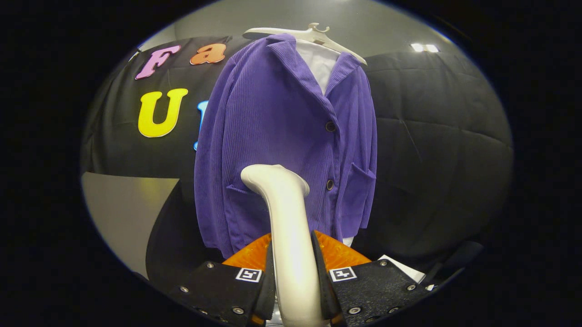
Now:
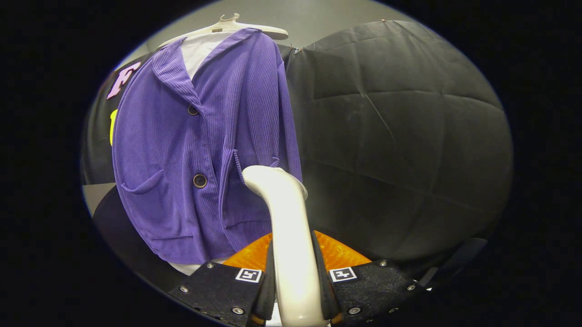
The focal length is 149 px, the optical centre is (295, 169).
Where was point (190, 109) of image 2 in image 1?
[328, 125]
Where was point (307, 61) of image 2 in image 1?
hidden
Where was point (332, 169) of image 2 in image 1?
hidden
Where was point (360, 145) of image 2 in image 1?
[394, 161]
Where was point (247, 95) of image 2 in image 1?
[359, 124]
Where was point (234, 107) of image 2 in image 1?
[355, 132]
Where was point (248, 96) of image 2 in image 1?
[360, 125]
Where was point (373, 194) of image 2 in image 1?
[399, 201]
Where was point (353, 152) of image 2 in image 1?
[387, 167]
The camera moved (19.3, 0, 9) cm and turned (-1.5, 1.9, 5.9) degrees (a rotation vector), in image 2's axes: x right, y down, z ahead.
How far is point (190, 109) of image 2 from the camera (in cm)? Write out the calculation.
Match in image 1: (328, 125)
Lens distortion: too large to triangulate
Depth ≈ 15.9 cm
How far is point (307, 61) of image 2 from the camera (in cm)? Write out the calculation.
Match in image 1: hidden, so can't triangulate
Depth ≈ 66.1 cm
